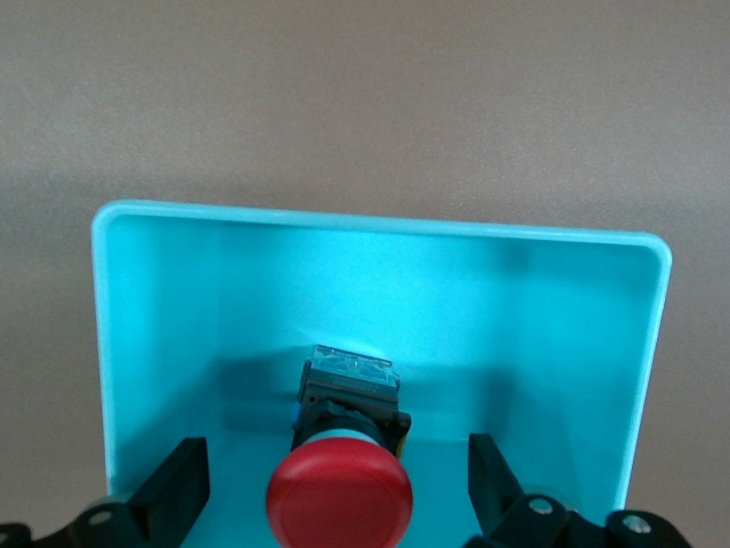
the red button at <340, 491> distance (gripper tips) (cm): 5.1
